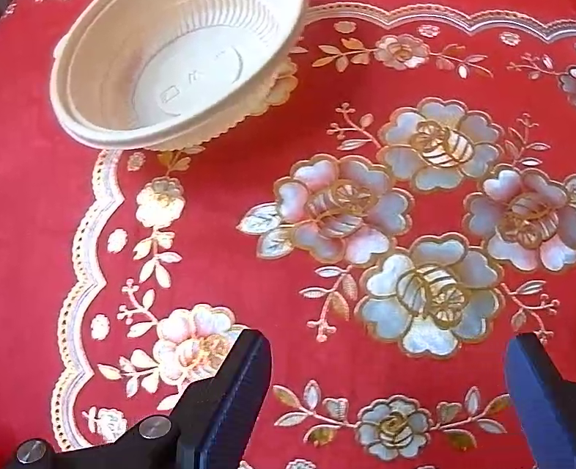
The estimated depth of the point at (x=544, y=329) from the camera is seventeen centimetres.
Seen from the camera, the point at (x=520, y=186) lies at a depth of twenty centimetres.
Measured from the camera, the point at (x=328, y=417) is eighteen centimetres away.
